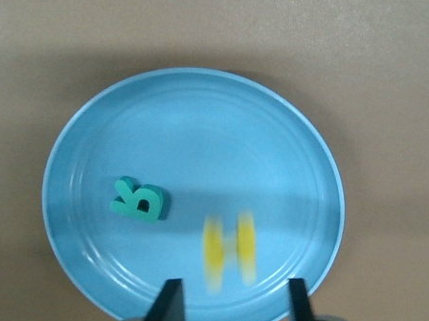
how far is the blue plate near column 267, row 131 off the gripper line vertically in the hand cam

Up 7.0cm.

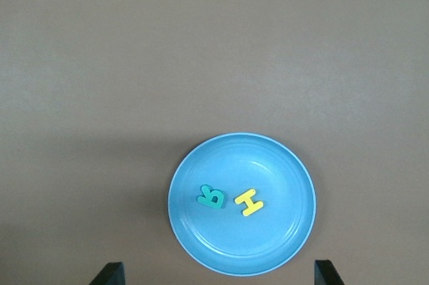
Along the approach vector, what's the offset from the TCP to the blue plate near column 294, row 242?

26.5cm.

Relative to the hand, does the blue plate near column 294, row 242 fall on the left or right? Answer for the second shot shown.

Right.

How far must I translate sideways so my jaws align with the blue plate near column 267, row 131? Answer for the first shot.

Right 1.7cm.

